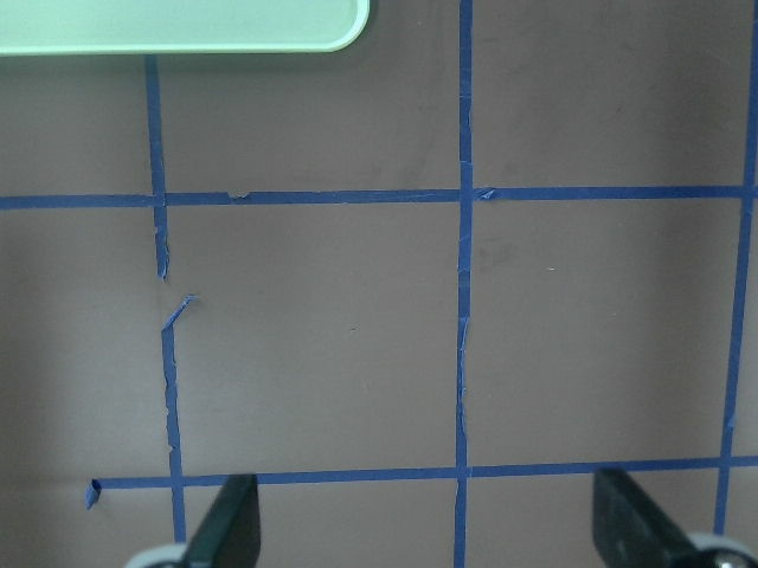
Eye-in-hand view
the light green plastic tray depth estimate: 407 mm.
